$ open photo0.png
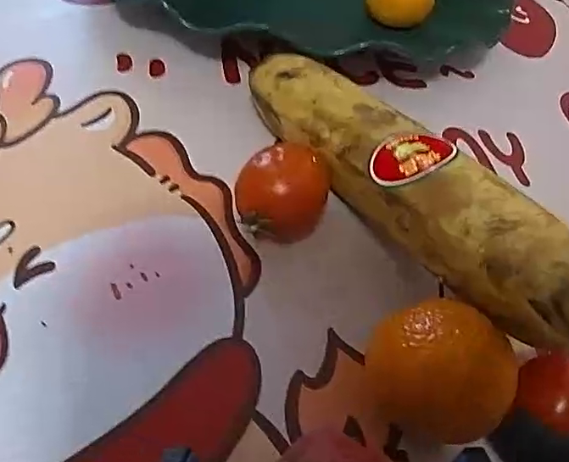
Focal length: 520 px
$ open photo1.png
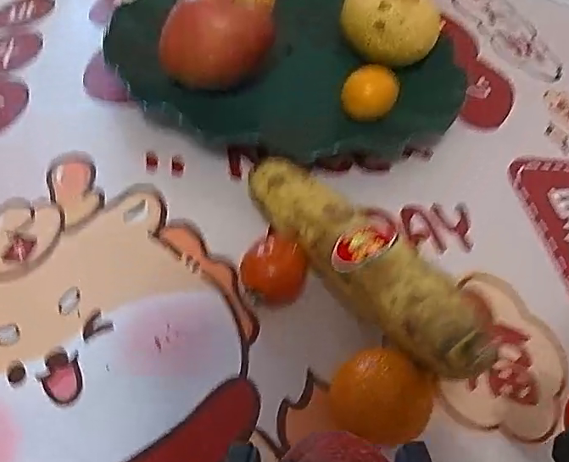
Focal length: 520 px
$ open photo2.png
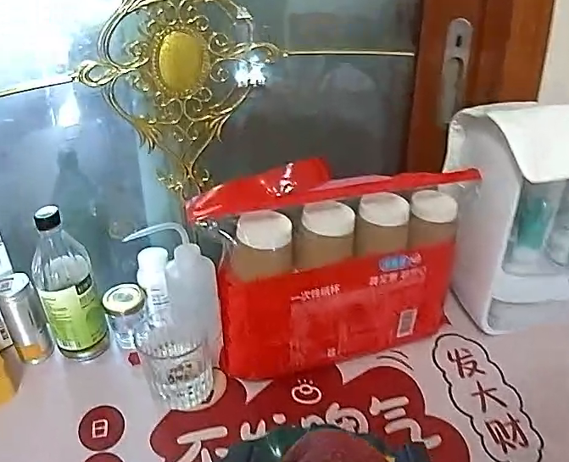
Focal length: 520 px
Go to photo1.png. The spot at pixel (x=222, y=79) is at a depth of 11.5 inches.
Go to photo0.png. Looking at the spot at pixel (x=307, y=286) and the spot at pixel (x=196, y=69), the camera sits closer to the spot at pixel (x=307, y=286).
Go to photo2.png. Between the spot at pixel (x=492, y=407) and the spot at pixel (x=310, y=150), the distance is 15.6 inches.
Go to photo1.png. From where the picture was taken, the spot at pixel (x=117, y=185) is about 10.3 inches away.
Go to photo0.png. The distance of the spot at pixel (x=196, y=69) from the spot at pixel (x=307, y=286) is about 4.3 inches.
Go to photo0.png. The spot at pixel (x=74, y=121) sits 7.2 inches from the camera.
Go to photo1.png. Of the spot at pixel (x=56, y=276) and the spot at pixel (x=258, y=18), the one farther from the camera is the spot at pixel (x=258, y=18).
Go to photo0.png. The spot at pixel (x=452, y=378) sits 4.4 inches from the camera.
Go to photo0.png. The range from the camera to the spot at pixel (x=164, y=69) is 8.1 inches.
